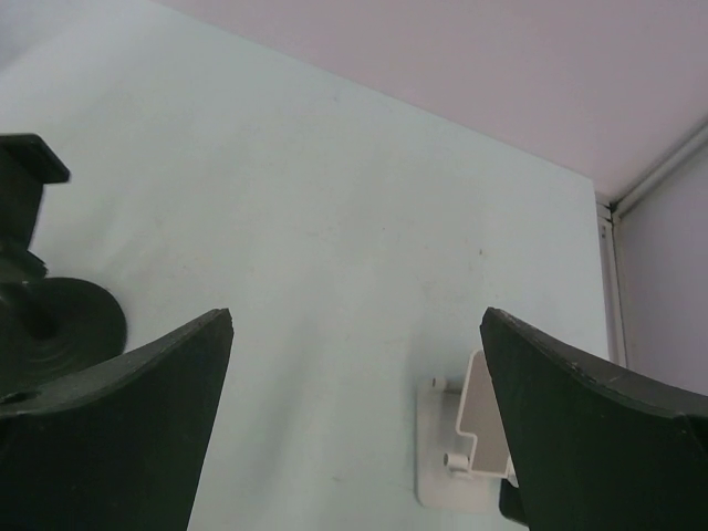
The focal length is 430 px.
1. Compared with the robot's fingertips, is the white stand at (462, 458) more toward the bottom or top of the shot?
Bottom.
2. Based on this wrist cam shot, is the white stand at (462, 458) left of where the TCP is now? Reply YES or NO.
NO.
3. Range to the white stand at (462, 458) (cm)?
32.1 centimeters.
